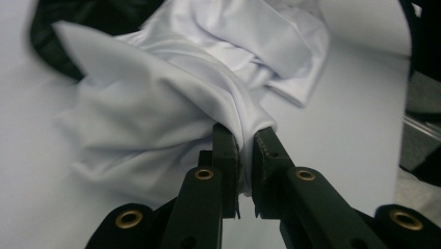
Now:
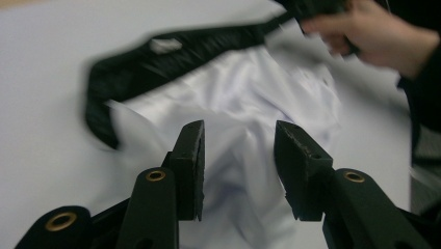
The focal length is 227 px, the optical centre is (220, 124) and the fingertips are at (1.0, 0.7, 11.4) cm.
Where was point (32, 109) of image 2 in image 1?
out of view
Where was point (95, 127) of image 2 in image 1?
[46, 52]
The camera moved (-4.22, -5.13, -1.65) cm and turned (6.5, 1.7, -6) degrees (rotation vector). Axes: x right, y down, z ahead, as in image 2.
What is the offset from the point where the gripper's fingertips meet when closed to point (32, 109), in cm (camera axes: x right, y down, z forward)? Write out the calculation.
Same point in image 1: out of view, so can't triangulate
Depth by eye ≈ 20.9 cm
Right of the camera ≈ -17.5 cm
Down from the camera ≈ -1.4 cm
From the fingertips = (right, down, depth) - fingertips = (-17.5, -1.4, 20.9) - (1.0, 0.7, 11.4) = (-18.5, -2.1, 9.5) cm
Between the fingers? no
